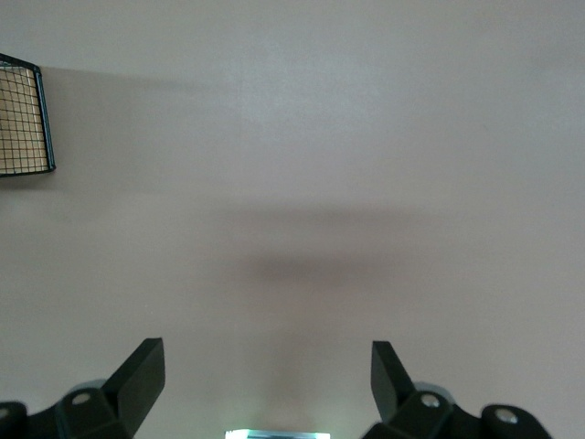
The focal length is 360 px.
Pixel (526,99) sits 52.1 centimetres from the camera.
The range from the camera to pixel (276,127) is 53.6 centimetres.
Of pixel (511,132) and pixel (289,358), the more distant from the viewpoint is pixel (289,358).
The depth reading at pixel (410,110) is 52.7 centimetres.
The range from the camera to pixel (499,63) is 51.2 centimetres.
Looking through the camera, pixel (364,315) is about 59.6 centimetres away.
